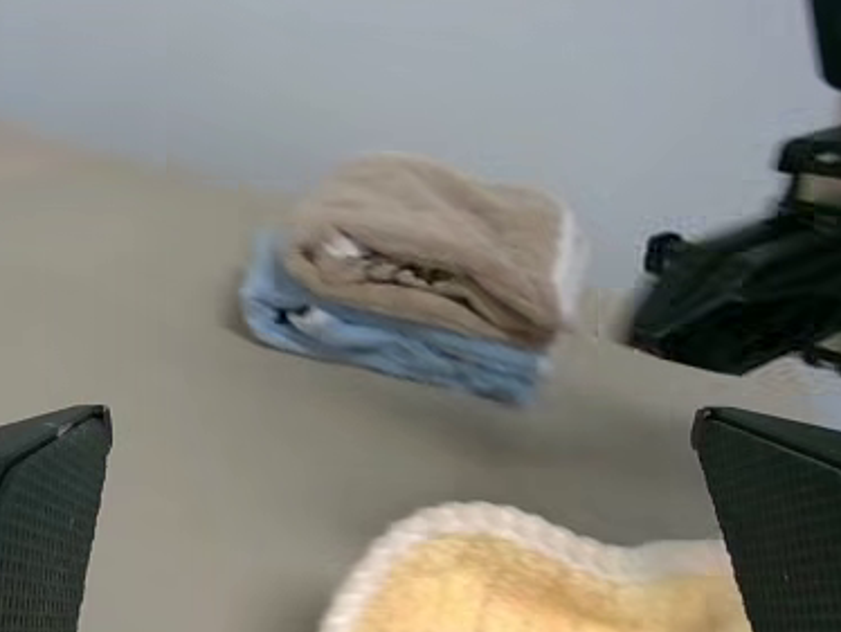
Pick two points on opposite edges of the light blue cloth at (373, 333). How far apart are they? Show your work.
True span: about 15.7 cm
Opposite edges: (246, 277), (526, 401)
Span in pixels = sqrt((526 - 246)^2 + (401 - 277)^2) = 306 px
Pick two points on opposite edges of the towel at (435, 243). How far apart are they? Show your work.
True span: about 15.3 cm
Opposite edges: (296, 209), (582, 280)
Span in pixels = sqrt((582 - 296)^2 + (280 - 209)^2) = 295 px
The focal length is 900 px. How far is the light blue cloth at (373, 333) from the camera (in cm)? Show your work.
Depth = focal length * true span / span in pixels = 900 * 15.7 / 306 = 46.2 cm
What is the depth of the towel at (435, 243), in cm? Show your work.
Depth = focal length * true span / span in pixels = 900 * 15.3 / 295 = 46.7 cm
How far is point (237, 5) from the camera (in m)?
0.797
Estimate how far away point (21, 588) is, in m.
0.075
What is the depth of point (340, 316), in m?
0.449
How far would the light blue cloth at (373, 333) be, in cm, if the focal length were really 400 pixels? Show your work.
Depth = focal length * true span / span in pixels = 400 * 15.7 / 306 = 20.5 cm
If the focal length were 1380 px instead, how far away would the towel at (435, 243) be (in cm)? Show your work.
Depth = focal length * true span / span in pixels = 1380 * 15.3 / 295 = 71.6 cm
